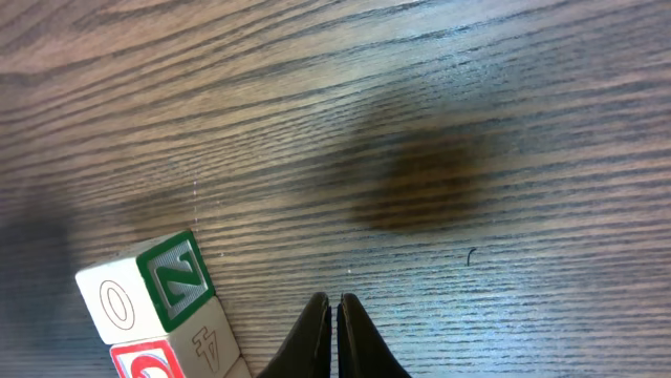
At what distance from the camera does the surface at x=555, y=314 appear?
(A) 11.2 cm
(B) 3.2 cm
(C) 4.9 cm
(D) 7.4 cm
A
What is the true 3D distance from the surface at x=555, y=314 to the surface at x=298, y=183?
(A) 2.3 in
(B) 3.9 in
B
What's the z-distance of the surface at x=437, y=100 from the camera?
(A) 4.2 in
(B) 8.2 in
A
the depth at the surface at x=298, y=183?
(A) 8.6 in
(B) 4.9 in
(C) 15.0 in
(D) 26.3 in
B
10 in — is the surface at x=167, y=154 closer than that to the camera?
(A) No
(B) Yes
B
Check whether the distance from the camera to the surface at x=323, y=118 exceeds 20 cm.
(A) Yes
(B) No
B
